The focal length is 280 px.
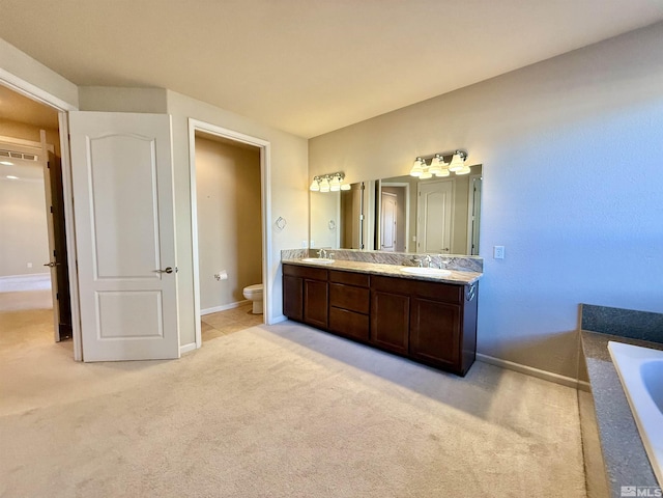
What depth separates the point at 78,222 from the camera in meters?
2.48

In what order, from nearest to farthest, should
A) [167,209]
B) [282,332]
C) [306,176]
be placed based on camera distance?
[167,209]
[282,332]
[306,176]

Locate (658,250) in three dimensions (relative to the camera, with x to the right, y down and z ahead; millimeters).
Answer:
(2231, 11, 1882)

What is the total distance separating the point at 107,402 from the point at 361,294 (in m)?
2.29

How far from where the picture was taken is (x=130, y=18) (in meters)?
1.75

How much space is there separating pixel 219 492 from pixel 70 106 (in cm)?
328

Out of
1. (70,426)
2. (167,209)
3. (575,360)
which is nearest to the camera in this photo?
(70,426)

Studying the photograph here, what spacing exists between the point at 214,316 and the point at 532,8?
14.8ft

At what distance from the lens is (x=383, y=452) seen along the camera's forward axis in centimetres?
158

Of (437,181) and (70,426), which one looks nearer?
(70,426)

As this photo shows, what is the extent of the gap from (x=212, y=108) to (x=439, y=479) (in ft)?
12.0

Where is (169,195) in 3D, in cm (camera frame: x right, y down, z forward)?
(-155, -51, 263)

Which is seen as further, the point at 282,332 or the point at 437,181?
the point at 282,332

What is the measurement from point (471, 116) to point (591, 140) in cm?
93

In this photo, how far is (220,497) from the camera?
1.31 m

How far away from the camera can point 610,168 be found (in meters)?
2.02

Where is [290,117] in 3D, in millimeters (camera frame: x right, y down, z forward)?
(-493, -1580, 3322)

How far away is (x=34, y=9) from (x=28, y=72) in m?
0.72

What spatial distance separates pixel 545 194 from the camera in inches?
89.2

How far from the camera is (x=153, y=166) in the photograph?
2582 mm

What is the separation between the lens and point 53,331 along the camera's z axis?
135 inches

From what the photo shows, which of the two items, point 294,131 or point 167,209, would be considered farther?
point 294,131

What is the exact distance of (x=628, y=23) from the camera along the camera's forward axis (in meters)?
1.82
